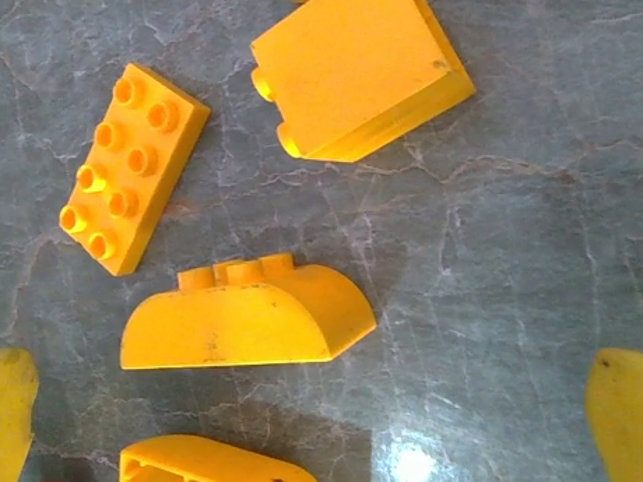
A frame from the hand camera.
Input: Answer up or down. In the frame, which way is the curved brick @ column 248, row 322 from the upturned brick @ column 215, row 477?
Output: up
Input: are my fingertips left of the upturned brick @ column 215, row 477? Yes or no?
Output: no
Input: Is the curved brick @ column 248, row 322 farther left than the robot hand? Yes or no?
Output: yes
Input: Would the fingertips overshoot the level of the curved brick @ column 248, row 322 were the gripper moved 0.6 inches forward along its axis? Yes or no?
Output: no
